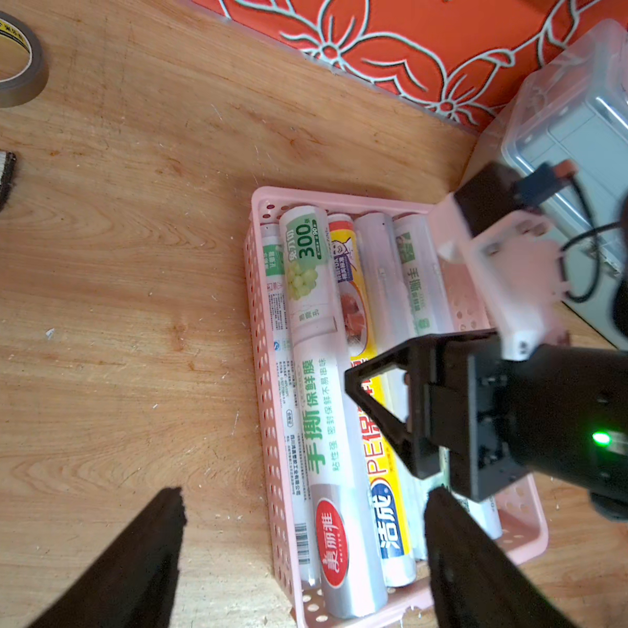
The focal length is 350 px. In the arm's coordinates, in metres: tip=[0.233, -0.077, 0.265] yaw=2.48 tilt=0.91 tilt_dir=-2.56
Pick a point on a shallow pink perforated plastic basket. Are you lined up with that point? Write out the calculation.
Shallow pink perforated plastic basket: pixel (522, 541)
Spot straight below the gripper: (190, 467)
Error right in the image ≈ 0.294 m
Error up in the image ≈ -0.061 m
Image right, in the arm's axes = (cos(yaw), sin(yaw)) = (cos(2.48), sin(2.48)) = (-0.789, 0.614)
Image up, in the arm's axes = (-sin(yaw), cos(yaw)) = (-0.614, -0.789)
Move = error right * image right + error up * image up = 0.294 * (-0.789, 0.614) + (-0.061) * (-0.614, -0.789) = (-0.195, 0.229) m
New position = tip + move = (0.233, -0.077) + (-0.195, 0.229) = (0.038, 0.152) m
Length of the move = sqrt((-0.195)^2 + 0.229^2) = 0.301 m
Lined up (within 0.02 m)? 0.301 >= 0.02, so no
